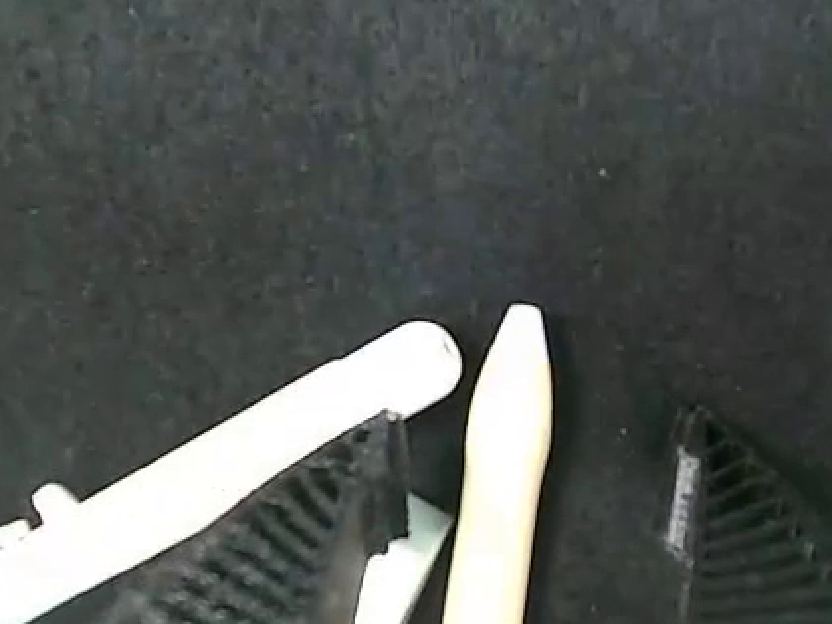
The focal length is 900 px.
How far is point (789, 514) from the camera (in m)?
0.105
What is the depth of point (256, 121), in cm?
13.3
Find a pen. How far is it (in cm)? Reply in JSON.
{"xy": [498, 549], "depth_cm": 13.1}
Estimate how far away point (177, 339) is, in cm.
14.5
